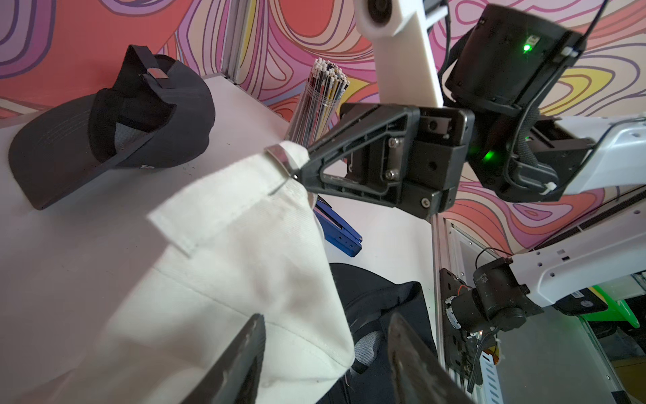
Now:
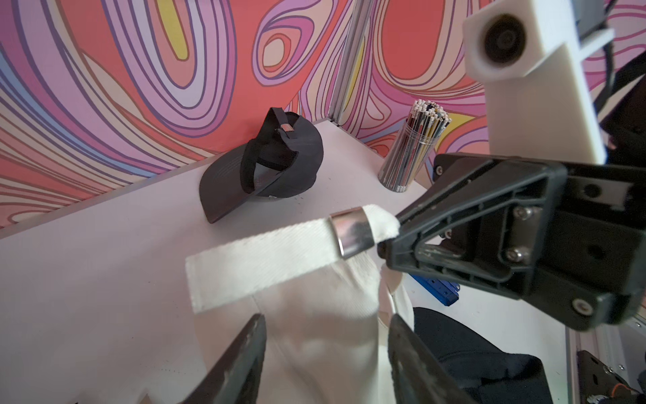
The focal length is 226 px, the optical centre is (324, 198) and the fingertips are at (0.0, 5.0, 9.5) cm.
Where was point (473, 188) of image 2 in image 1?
[361, 124]
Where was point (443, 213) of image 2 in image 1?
[339, 143]
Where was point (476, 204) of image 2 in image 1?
[362, 135]
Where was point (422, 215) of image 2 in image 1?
[324, 146]
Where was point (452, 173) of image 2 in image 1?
[349, 116]
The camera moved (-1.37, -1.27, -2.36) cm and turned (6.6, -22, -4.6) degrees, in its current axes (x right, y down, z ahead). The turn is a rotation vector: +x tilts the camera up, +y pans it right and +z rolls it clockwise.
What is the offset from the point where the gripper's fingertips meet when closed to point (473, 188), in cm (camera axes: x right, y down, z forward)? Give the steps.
Match in image 1: (361, 124)
Lens distortion: small, but non-square pixels can throw off triangulation
Depth by eye ≈ 11.3 cm
Right of the camera = (x - centre x) × depth / focal length = (473 - 324) × 11.3 / 226 = 7.5 cm
Down from the camera = (y - centre y) × depth / focal length = (188 - 198) × 11.3 / 226 = -0.5 cm
Offset = (right, down, depth) - fingertips = (7.5, -0.5, 11.3) - (0.0, 5.0, 9.5) = (7.5, -5.5, 1.8) cm
Between the fingers? no
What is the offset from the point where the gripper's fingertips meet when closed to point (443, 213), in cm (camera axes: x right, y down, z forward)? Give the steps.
Match in image 1: (339, 143)
Lens distortion: small, but non-square pixels can throw off triangulation
Depth by eye ≈ 10.8 cm
Right of the camera = (x - centre x) × depth / focal length = (443 - 324) × 10.8 / 226 = 5.7 cm
Down from the camera = (y - centre y) × depth / focal length = (213 - 198) × 10.8 / 226 = 0.7 cm
Offset = (right, down, depth) - fingertips = (5.7, 0.7, 10.8) - (0.0, 5.0, 9.5) = (5.7, -4.3, 1.3) cm
Between the fingers? no
